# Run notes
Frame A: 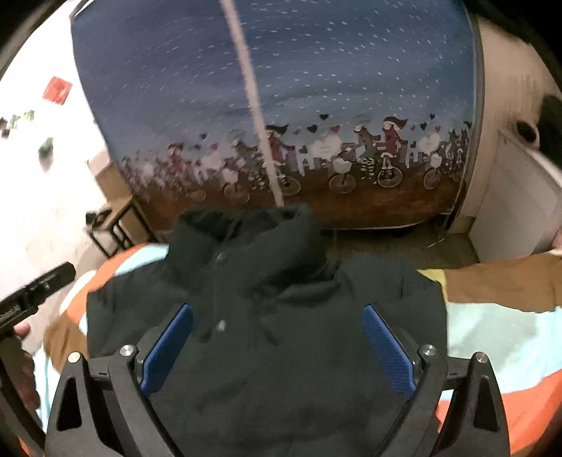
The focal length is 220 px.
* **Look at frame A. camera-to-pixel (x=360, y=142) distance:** 55.5 cm
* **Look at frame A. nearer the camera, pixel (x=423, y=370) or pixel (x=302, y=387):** pixel (x=423, y=370)
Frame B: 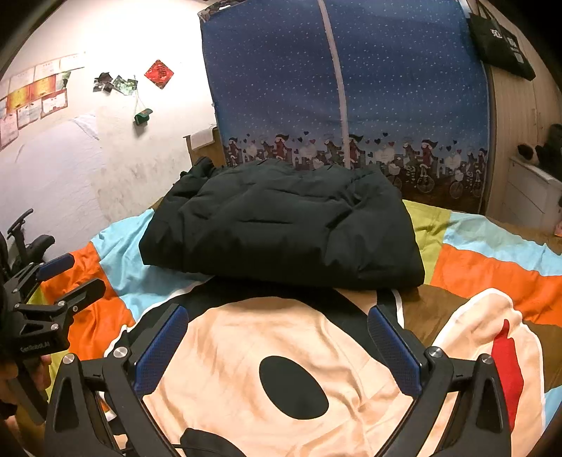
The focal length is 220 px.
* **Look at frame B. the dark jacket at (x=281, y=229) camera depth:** 30.1 cm
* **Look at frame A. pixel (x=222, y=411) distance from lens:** 15.6 cm
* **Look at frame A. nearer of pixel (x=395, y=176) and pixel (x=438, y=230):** pixel (x=395, y=176)
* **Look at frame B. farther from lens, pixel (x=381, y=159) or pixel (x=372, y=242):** pixel (x=381, y=159)
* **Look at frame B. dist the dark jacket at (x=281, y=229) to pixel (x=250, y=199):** 7.4 cm
